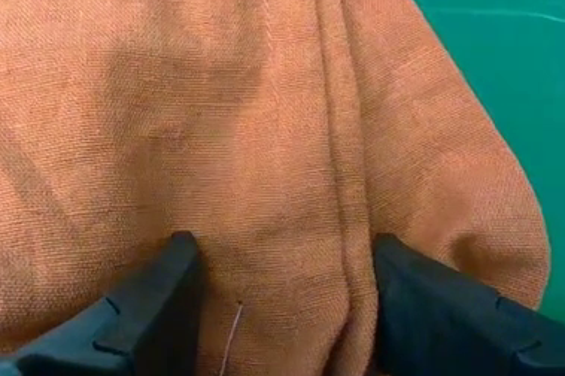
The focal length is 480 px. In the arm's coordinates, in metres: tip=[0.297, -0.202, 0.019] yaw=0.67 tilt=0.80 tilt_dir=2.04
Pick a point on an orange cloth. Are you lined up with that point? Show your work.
Orange cloth: at (128, 127)
Spot straight below the gripper: (281, 261)
Gap right in the image ≈ -0.037 m
Gap up in the image ≈ 0.026 m
Image right, in the arm's axes = (cos(yaw), sin(yaw)) = (cos(0.67), sin(0.67)) = (0.784, 0.621)
Image up, in the arm's axes = (-sin(yaw), cos(yaw)) = (-0.621, 0.784)
Move = gap right × image right + gap up × image up = -0.037 × (0.784, 0.621) + 0.026 × (-0.621, 0.784) = (-0.045, -0.003) m
Goal = tip + move = (0.297, -0.202) + (-0.045, -0.003) = (0.252, -0.205) m
Length of the move = √((-0.045)² + (-0.003)²) = 0.045 m
Lined up (within 0.02 m)? 0.045 ≥ 0.02, so no
